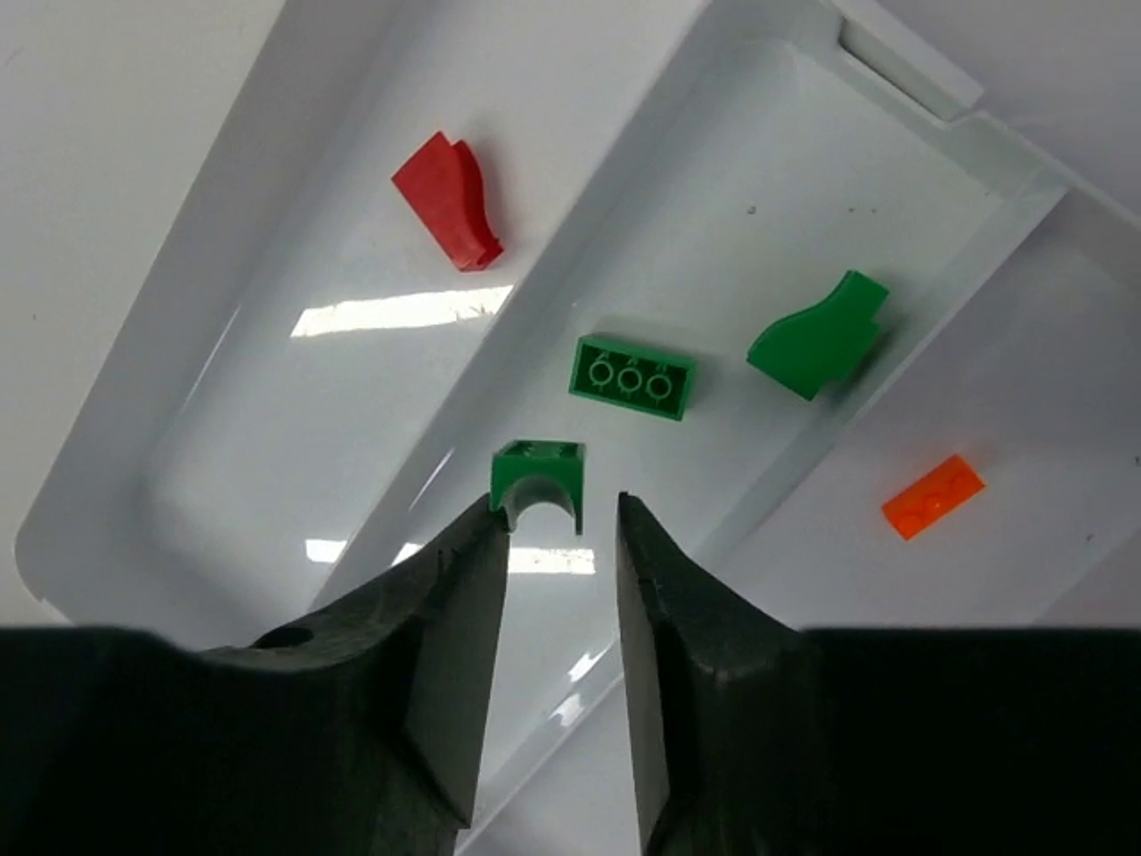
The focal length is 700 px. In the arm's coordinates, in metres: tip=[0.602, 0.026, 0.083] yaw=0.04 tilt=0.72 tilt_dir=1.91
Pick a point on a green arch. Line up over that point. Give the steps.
Green arch: pixel (537, 475)
Where the gripper would land: (616, 451)
Offset right in the image: about -0.006 m
Offset up in the image: about 0.007 m, ignoring height (the point only appears below the landing spot because of the viewpoint)
Image right, in the arm's axes = (cos(yaw), sin(yaw)) = (cos(0.04), sin(0.04)) = (0.999, 0.040)
Image up, in the arm's axes = (-sin(yaw), cos(yaw)) = (-0.040, 0.999)
Move = offset right * image right + offset up * image up = -0.006 * (0.999, 0.040) + 0.007 * (-0.040, 0.999) = (-0.006, 0.007) m
Target = tip + move = (0.602, 0.026) + (-0.006, 0.007) = (0.596, 0.033) m
Distance to move = sqrt((-0.006)^2 + 0.007^2) = 0.009 m
Lined up before the move (within 0.02 m)? 0.009 < 0.02, so yes
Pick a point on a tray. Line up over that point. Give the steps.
Tray: pixel (232, 482)
Where the gripper would land: (616, 451)
Offset right in the image: about -0.136 m
Offset up in the image: about -0.019 m
Image right, in the arm's axes = (cos(yaw), sin(yaw)) = (cos(0.04), sin(0.04)) = (0.999, 0.040)
Image up, in the arm's axes = (-sin(yaw), cos(yaw)) = (-0.040, 0.999)
Move = offset right * image right + offset up * image up = -0.136 * (0.999, 0.040) + (-0.019) * (-0.040, 0.999) = (-0.135, -0.024) m
Target = tip + move = (0.602, 0.026) + (-0.135, -0.024) = (0.467, 0.002) m
Distance to move = sqrt((-0.135)^2 + (-0.024)^2) = 0.137 m
Lined up before the move (within 0.02 m)? 0.137 >= 0.02, so no
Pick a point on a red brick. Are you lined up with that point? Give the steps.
Red brick: pixel (450, 200)
Where the gripper would land: (616, 451)
Offset right in the image: about -0.042 m
Offset up in the image: about 0.070 m
Image right, in the arm's axes = (cos(yaw), sin(yaw)) = (cos(0.04), sin(0.04)) = (0.999, 0.040)
Image up, in the arm's axes = (-sin(yaw), cos(yaw)) = (-0.040, 0.999)
Move = offset right * image right + offset up * image up = -0.042 * (0.999, 0.040) + 0.070 * (-0.040, 0.999) = (-0.045, 0.068) m
Target = tip + move = (0.602, 0.026) + (-0.045, 0.068) = (0.557, 0.094) m
Distance to move = sqrt((-0.045)^2 + 0.068^2) = 0.082 m
Lined up (within 0.02 m)? 0.082 >= 0.02, so no
